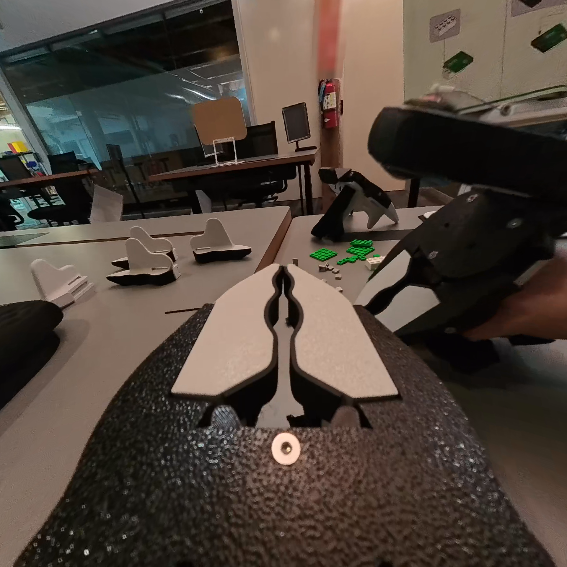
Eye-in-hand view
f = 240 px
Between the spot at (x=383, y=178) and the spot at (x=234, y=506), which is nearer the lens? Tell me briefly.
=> Pretty sure it's the spot at (x=234, y=506).
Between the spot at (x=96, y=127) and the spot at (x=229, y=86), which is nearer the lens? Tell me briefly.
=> Pretty sure it's the spot at (x=229, y=86).
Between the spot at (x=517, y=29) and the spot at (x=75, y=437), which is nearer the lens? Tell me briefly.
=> Pretty sure it's the spot at (x=75, y=437).
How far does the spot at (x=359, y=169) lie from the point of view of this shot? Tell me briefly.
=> The spot at (x=359, y=169) sits about 3.49 meters away.
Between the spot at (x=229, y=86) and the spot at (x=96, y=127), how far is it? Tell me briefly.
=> Close to 2.37 meters.
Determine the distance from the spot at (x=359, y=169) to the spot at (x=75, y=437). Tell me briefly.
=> Somewhere around 3.98 meters.
